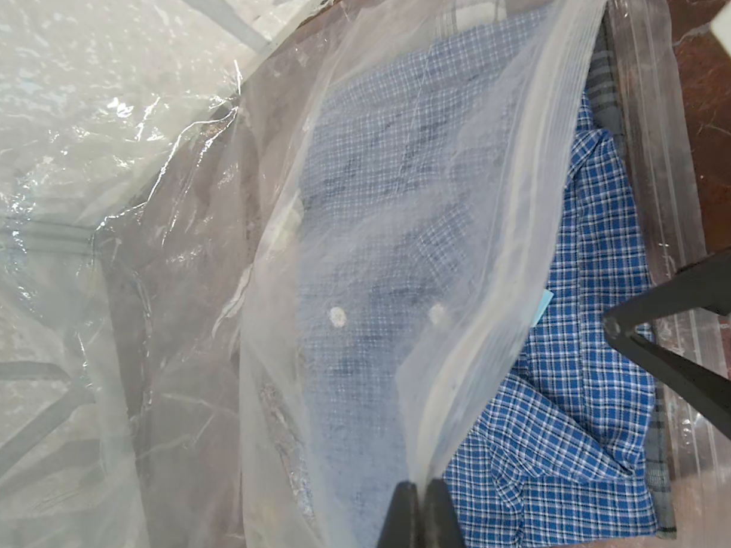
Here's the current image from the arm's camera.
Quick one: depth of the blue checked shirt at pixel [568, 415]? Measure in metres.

Somewhere near 0.20 m.

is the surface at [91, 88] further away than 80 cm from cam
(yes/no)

No

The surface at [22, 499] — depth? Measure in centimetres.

Close to 50 cm.

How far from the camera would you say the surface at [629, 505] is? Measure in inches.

Roughly 7 in.

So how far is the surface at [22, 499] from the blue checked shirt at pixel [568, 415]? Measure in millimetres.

About 580 mm.

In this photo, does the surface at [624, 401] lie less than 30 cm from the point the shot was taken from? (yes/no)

Yes

